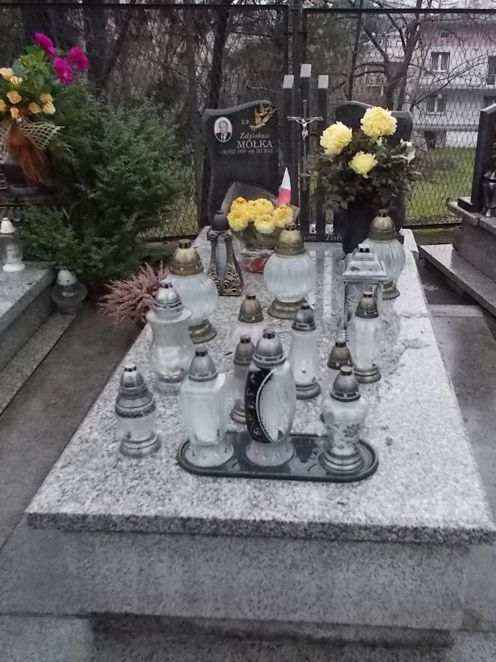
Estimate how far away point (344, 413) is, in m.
1.513
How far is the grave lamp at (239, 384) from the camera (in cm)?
182.6
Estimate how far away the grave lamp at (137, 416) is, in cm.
156.7
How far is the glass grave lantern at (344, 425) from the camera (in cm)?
157.1
